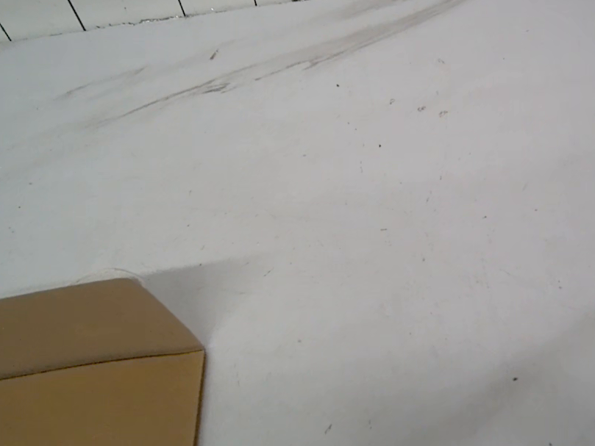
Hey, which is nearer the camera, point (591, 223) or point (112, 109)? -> point (591, 223)
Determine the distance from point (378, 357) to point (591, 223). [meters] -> 0.117
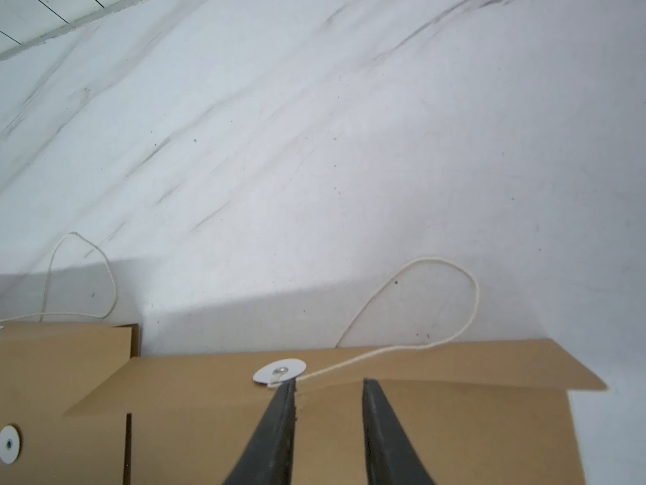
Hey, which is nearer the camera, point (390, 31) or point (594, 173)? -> point (594, 173)
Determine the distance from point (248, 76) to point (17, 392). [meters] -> 0.284
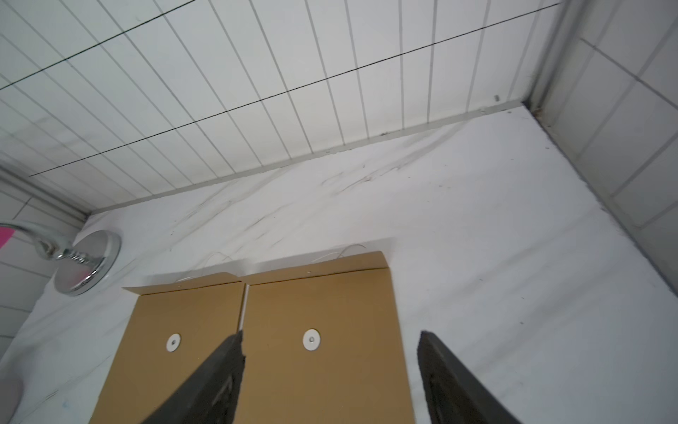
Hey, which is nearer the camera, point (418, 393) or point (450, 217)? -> point (418, 393)
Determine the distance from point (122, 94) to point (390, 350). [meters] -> 0.629
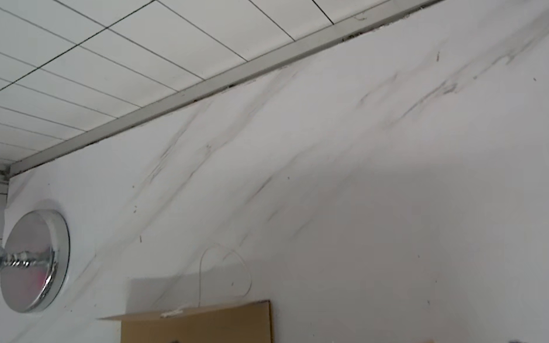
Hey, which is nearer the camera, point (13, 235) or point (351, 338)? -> point (351, 338)
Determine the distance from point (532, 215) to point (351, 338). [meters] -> 0.199
